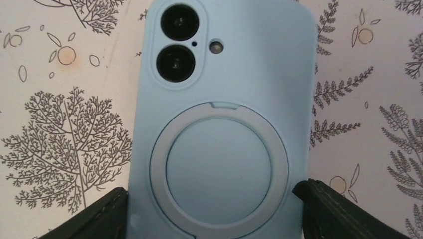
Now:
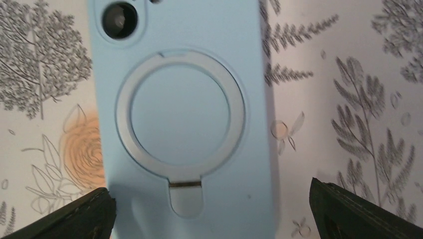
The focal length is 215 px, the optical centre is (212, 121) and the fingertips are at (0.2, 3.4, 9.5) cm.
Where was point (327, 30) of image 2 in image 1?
[365, 81]
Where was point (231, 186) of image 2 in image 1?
out of view
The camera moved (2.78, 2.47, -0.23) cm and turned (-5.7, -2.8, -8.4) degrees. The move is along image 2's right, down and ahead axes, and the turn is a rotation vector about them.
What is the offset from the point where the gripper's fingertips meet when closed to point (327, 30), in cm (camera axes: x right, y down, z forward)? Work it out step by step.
Match in image 1: (365, 81)
Lens distortion: small
Without the rotation = (365, 81) rotated by (5.7, 2.8, 8.4) degrees = (391, 82)
Disparity in x = 391 − 327 = 64 px
Pixels from centre = 391 − 212 = 179 px
Depth = (focal length × move right − pixels from centre × move ahead) / disparity = (215 × 2.78 − 179 × (-0.23)) / 64 = (597.7 − (-41.17)) / 64 = 638.87 / 64 = 10.0 cm
Right of the camera = (x − centre x) × depth / focal length = (327 − 212) × 10.0 / 215 = 5.3 cm
Down from the camera = (y − centre y) × depth / focal length = (30 − 121) × 10.0 / 215 = -4.2 cm
Offset = (right, down, depth) − fingertips = (5.3, -4.2, 10.0) − (0.2, 3.4, 9.5) = (5.1, -7.6, 0.5) cm
Would the fingertips close on that exact spot? no
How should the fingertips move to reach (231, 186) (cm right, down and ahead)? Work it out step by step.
Match in image 1: out of view, so can't triangulate
Depth ≈ 9.9 cm
Right of the camera = (x − centre x) × depth / focal length = (231 − 212) × 9.9 / 215 = 0.9 cm
Down from the camera = (y − centre y) × depth / focal length = (186 − 121) × 9.9 / 215 = 3.0 cm
Offset = (right, down, depth) − fingertips = (0.9, 3.0, 9.9) − (0.2, 3.4, 9.5) = (0.7, -0.4, 0.4) cm
Would the fingertips close on that exact spot? yes
